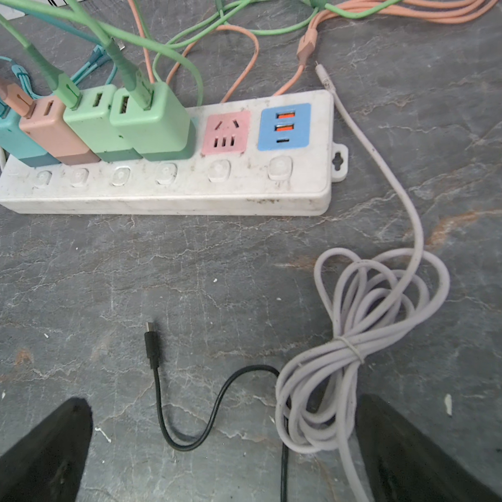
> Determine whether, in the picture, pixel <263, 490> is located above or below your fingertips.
below
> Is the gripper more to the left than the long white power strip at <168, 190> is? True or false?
false
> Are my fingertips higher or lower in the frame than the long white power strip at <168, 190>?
lower
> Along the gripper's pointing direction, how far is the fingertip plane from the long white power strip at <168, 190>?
13.8 cm
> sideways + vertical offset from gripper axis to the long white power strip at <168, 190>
left: 4.1 cm, up: 3.2 cm
